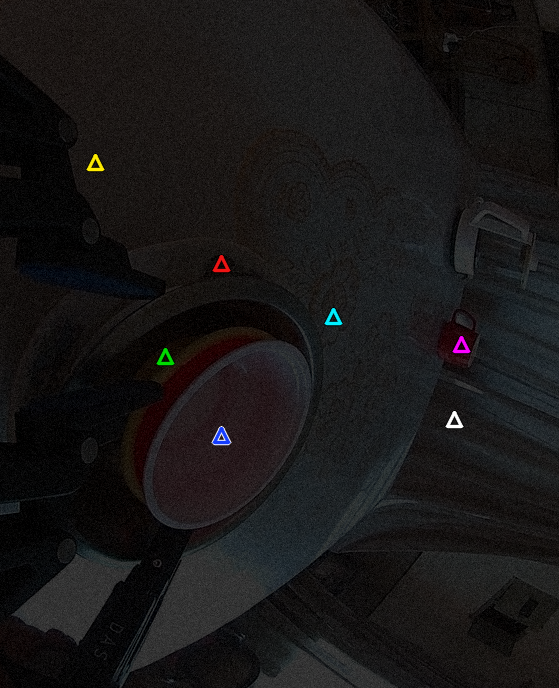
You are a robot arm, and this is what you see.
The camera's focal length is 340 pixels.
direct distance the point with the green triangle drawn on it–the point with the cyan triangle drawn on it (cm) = 23.0
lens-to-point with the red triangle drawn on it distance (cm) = 16.2
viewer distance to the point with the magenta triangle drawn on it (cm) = 67.2
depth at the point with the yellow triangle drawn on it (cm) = 13.3
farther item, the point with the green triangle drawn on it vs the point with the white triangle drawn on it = point with the white triangle drawn on it
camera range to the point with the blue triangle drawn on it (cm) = 20.5
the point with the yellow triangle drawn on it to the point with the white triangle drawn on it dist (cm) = 197.9
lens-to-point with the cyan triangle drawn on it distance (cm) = 33.9
